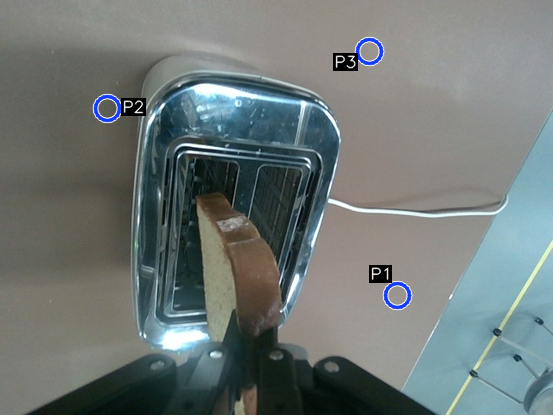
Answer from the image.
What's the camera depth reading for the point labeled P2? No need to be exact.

36cm

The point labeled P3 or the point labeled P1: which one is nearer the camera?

The point labeled P3

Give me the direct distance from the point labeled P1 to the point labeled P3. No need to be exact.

48cm

